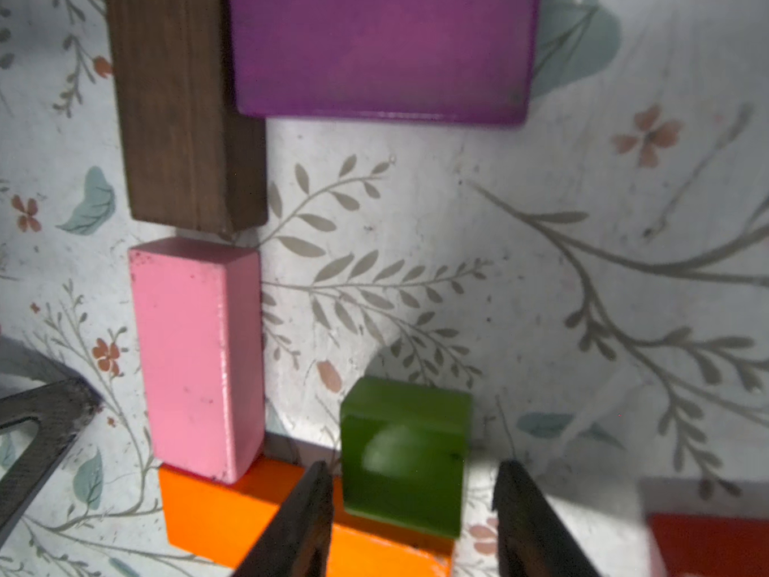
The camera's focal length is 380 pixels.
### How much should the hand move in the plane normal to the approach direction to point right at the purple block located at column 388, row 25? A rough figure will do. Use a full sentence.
The in-plane displacement from the gripper axis to the purple block located at column 388, row 25 amounts to 0.01m to the left and 0.09m up.

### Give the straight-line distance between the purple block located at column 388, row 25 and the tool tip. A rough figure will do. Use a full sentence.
Measured at the fingertips, my distance to the purple block located at column 388, row 25 is 0.09m.

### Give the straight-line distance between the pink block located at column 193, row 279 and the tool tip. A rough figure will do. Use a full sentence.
Measured at the fingertips, my distance to the pink block located at column 193, row 279 is 0.07m.

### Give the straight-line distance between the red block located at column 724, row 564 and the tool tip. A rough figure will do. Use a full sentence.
Measured at the fingertips, my distance to the red block located at column 724, row 564 is 0.07m.

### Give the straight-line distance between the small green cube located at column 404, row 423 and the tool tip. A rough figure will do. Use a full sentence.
Measured at the fingertips, my distance to the small green cube located at column 404, row 423 is 0.02m.

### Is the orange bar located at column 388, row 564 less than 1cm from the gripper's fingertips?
Nope

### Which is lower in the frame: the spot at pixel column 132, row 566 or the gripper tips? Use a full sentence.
In the frame, the spot at pixel column 132, row 566 appears lower than the gripper tips.

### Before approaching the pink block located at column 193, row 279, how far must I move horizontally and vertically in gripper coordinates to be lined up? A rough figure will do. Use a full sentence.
The sideways and vertical offset from the gripper's axis to the pink block located at column 193, row 279 is 0.06m to the left and 0.04m up.

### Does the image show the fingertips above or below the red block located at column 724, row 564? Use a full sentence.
The fingertips appear above the red block located at column 724, row 564 in the image.

